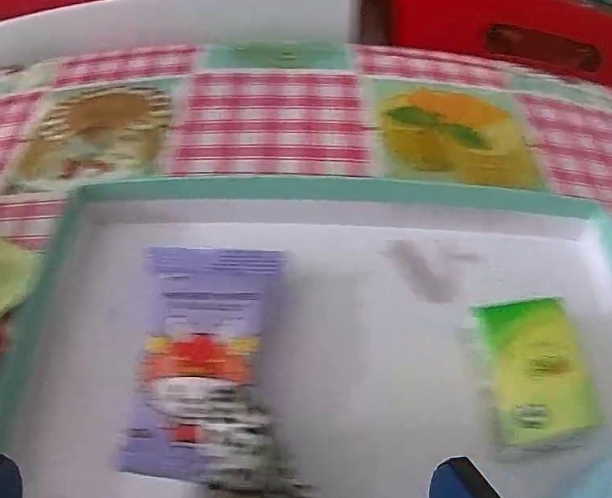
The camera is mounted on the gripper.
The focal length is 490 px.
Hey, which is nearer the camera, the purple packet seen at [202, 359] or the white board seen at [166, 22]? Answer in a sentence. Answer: Of the purple packet seen at [202, 359] and the white board seen at [166, 22], the lower depth value goes to the purple packet.
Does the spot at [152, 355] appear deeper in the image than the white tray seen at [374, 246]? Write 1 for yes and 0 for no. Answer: 0
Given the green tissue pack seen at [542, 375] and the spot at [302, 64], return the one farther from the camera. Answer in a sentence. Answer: Depth comparison of the green tissue pack seen at [542, 375] and the spot at [302, 64]: the farther is the spot at [302, 64].
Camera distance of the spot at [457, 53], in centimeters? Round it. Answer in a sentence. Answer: Measured from the camera, the spot at [457, 53] is 45cm away.
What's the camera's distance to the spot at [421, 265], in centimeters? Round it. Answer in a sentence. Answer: From the viewpoint of this photo, the spot at [421, 265] is 25cm away.
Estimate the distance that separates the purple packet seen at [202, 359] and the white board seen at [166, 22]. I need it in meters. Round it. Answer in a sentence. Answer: The actual distance between the purple packet seen at [202, 359] and the white board seen at [166, 22] is close to 0.35m.
